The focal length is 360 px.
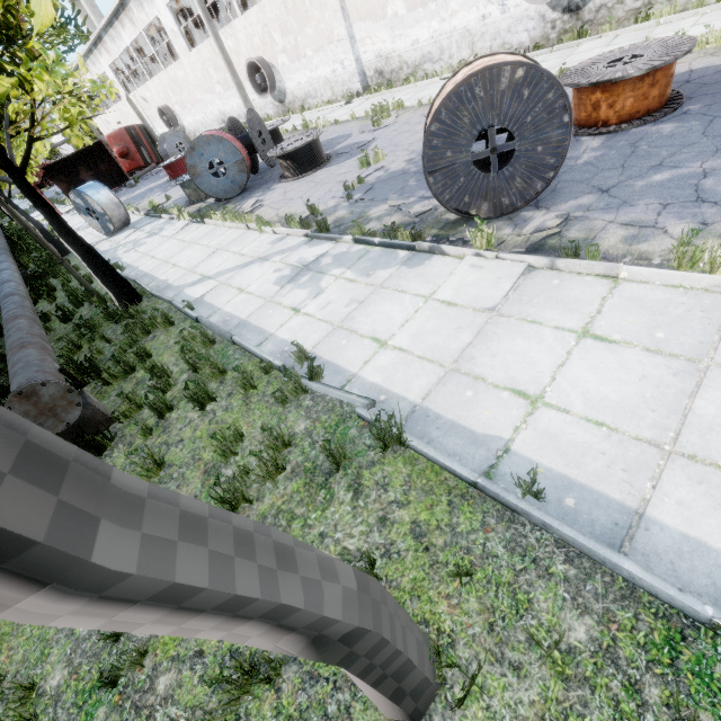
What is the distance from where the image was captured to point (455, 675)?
230 centimetres

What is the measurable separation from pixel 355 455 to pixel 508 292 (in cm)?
286

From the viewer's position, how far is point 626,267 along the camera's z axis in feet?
13.3

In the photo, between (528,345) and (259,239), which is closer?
(528,345)

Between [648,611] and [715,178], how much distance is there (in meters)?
5.66

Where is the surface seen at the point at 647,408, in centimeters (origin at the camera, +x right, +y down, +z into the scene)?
(243, 41, 305)

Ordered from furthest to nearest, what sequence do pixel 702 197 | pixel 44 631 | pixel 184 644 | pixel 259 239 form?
pixel 259 239, pixel 702 197, pixel 44 631, pixel 184 644

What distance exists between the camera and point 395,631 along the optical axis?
5.98 ft

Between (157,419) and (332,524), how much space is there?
346 cm

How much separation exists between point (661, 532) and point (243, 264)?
8374 millimetres

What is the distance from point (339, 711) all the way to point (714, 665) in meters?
2.21

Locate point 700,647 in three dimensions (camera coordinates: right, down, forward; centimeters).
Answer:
(192, 162, 204)

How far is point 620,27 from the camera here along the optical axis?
38.1ft

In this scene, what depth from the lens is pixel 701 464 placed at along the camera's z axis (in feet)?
8.68

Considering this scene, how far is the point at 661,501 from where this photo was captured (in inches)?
101

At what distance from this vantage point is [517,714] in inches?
82.4

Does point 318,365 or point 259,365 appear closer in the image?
point 318,365

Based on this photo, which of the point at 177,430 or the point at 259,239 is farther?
the point at 259,239

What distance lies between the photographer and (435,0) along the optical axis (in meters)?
14.4

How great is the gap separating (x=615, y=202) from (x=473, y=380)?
3798 mm

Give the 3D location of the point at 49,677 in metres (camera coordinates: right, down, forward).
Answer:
(-2.74, 2.79, 3.17)

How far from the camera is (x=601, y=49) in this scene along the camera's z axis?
10.9m

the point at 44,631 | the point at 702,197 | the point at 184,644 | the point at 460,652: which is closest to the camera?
the point at 460,652
